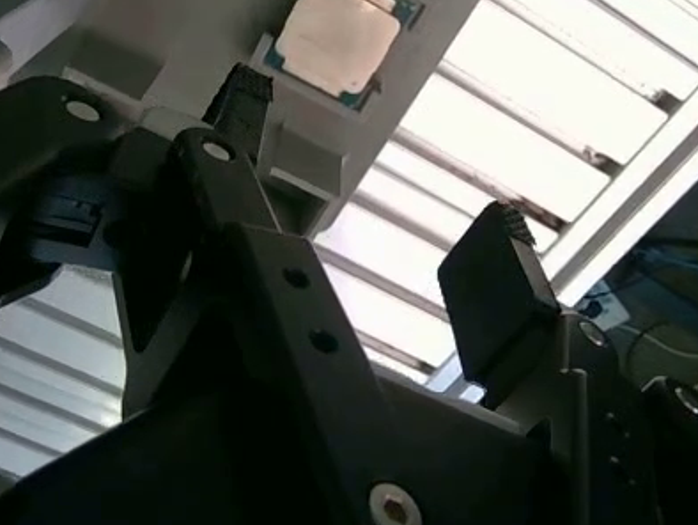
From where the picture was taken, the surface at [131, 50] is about 30.5 cm away.
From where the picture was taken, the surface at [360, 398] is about 7.6 cm away.
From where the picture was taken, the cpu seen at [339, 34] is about 28.6 cm away.
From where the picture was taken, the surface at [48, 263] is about 10.2 cm away.
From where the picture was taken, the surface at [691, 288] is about 134.9 cm away.
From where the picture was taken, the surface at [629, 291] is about 135.9 cm away.
